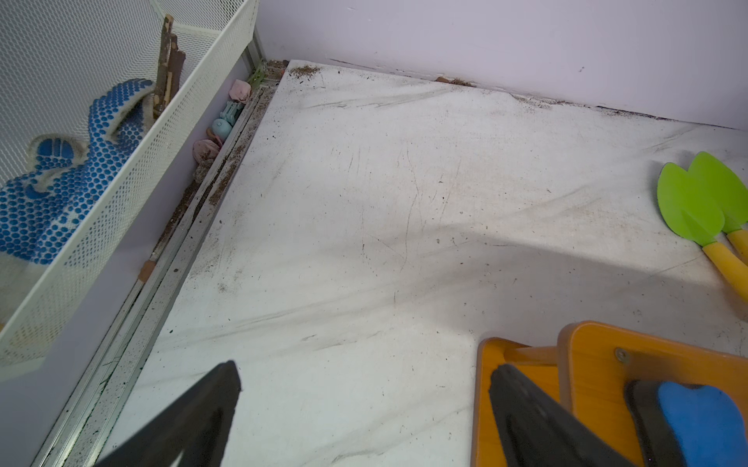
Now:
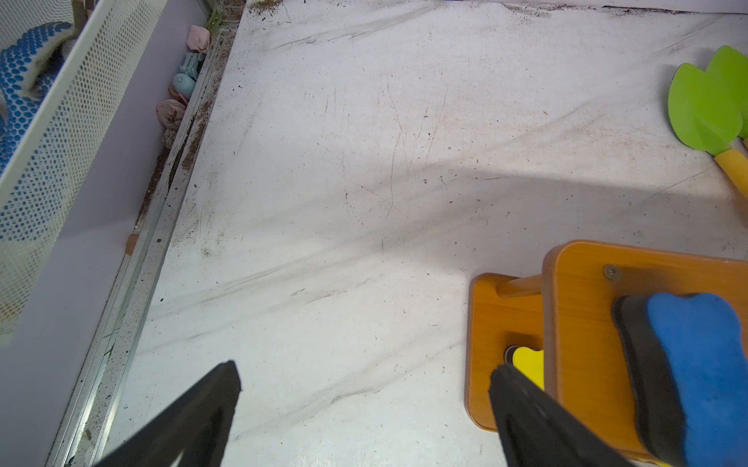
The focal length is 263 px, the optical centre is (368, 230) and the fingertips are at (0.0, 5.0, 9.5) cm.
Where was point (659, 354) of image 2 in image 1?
[672, 443]
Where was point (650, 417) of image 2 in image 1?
out of view
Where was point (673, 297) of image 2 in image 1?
[681, 386]
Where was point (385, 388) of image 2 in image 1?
[389, 450]
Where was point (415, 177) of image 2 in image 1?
[428, 236]
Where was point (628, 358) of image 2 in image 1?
[642, 443]
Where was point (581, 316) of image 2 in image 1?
[596, 395]
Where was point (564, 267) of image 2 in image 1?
[578, 345]
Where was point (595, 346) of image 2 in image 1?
[610, 427]
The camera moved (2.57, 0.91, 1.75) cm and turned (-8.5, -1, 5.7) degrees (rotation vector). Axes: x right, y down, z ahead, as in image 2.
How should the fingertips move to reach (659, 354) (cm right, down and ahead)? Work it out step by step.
Match in image 1: (672, 443)
Lens distortion: small
Corrected for the turn = (672, 443) rotated by (8.5, 1, -5.7) degrees = (671, 361)
Shift in x = 671 - 659 = 12 px
Pixels from centre = 671 - 368 = 303 px
Depth = (focal length × move right - pixels from centre × move ahead) / shift = (263 × 2.57 - 303 × 1.75) / 12 = (675.91 - 530.25) / 12 = 145.66 / 12 = 12.1 cm
Right of the camera ≈ 13.5 cm
Down from the camera ≈ 5.4 cm
From the fingertips = (right, down, depth) - fingertips = (13.5, 5.4, 12.1) - (0.0, 5.0, 9.5) = (13.5, 0.4, 2.6) cm
Is that point where the fingertips would close? no
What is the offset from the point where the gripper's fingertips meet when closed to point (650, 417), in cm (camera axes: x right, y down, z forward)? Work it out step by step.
Match in image 1: out of view, so can't triangulate
Estimated depth ≈ 12.0 cm
Right of the camera ≈ 12.9 cm
Down from the camera ≈ 8.1 cm
From the fingertips = (right, down, depth) - fingertips = (12.9, 8.1, 12.0) - (0.0, 5.0, 9.5) = (12.9, 3.1, 2.5) cm
Is that point where the fingertips would close? no
